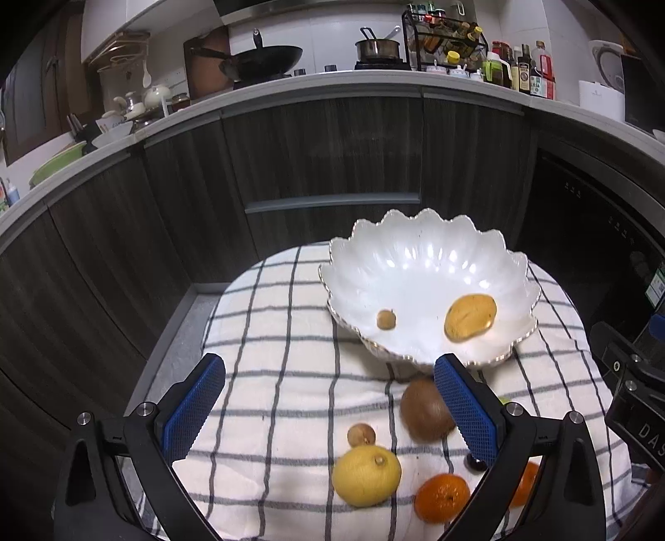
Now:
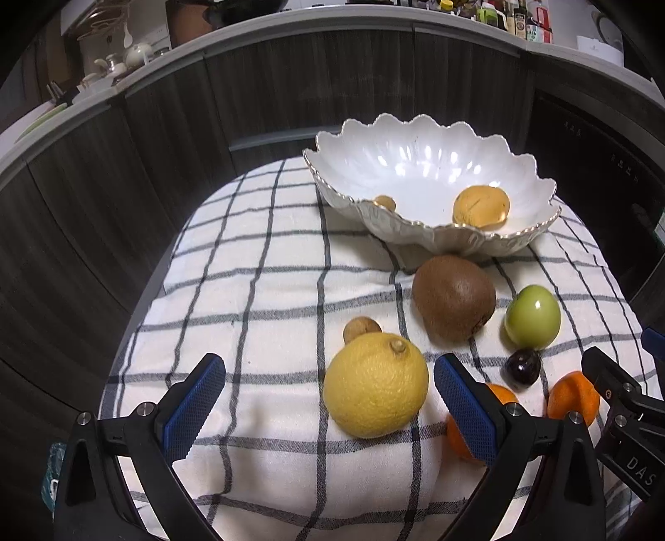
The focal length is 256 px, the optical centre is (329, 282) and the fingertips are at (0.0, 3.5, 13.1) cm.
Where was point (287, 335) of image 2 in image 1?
[306, 430]
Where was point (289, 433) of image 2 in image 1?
[306, 499]
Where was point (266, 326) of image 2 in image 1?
[289, 422]
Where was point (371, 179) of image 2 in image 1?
[379, 282]
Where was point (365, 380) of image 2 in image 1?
[357, 479]
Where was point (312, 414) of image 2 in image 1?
[323, 487]
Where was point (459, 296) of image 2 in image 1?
[431, 418]
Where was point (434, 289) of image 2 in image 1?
[414, 409]
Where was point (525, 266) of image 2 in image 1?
[503, 366]
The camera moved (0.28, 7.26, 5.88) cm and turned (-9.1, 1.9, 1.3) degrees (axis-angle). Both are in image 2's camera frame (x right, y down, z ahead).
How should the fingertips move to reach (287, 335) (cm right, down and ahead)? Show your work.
Match in image 1: (306, 430)
Lens distortion: too large to triangulate
Estimated depth ≈ 18.5 cm
Right of the camera = (x - centre x) × depth / focal length = (287 - 329) × 18.5 / 256 = -3.0 cm
Down from the camera = (y - centre y) × depth / focal length = (335 - 282) × 18.5 / 256 = 3.8 cm
From the fingertips = (right, down, depth) - fingertips = (-3.0, 3.8, 18.5) - (0.0, 3.5, 13.1) = (-3.0, 0.3, 5.4) cm
Between the fingers? no
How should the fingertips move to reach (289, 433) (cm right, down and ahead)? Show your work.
Match in image 1: (306, 499)
Lens distortion: noticeable, but triangulation still works here
Corrected for the turn = (306, 499) rotated by (9.1, -1.9, -1.3) degrees = (304, 438)
Parallax in x = 304 - 289 = 15 px
Pixels from centre = 304 - 329 = -25 px
Depth = (focal length × move right - pixels from centre × move ahead) / parallax = (256 × 0.28 - (-25) × 5.88) / 15 = (71.68 - (-147)) / 15 = 218.68 / 15 = 14.6 cm
Right of the camera ≈ -2.7 cm
Down from the camera ≈ 9.9 cm
From the fingertips = (right, down, depth) - fingertips = (-2.7, 9.9, 14.6) - (0.0, 3.5, 13.1) = (-2.7, 6.4, 1.5) cm
Between the fingers? no
